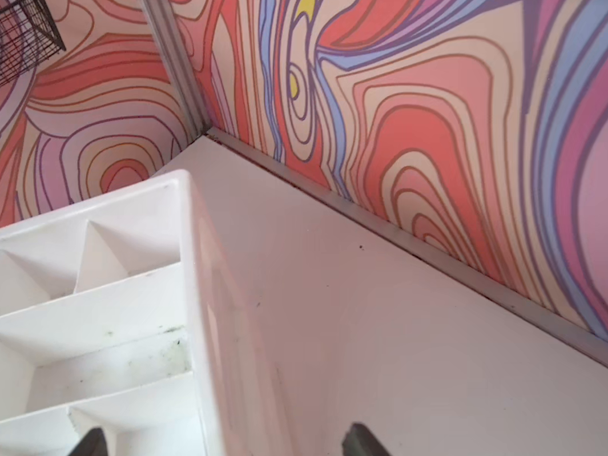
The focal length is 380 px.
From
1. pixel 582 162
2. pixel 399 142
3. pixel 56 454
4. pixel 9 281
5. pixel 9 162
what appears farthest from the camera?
pixel 9 162

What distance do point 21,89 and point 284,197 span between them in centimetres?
42.2

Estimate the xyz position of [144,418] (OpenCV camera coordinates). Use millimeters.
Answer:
(-85, 94, 190)

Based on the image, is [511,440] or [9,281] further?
[511,440]

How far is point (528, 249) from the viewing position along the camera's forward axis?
435mm

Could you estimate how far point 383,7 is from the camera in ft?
1.270

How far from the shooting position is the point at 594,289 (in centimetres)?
41.2

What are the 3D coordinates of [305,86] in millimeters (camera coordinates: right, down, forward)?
(-4, -176, 522)

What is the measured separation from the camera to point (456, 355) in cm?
41.1

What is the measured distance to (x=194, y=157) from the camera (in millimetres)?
676

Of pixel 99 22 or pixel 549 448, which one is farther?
pixel 99 22

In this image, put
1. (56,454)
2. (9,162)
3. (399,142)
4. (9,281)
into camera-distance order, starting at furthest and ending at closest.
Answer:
1. (9,162)
2. (399,142)
3. (9,281)
4. (56,454)

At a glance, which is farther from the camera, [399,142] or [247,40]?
[247,40]

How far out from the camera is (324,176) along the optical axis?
60.0 centimetres

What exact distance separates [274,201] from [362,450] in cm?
50.1

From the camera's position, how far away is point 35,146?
0.550m

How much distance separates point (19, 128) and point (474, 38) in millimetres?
600

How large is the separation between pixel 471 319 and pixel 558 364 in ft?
0.241

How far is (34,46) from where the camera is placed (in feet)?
1.587

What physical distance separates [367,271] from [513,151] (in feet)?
0.605

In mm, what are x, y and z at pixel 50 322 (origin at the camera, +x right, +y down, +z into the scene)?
(-146, 51, 197)

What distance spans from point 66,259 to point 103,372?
0.077 m

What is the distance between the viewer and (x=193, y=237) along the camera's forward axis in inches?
7.75
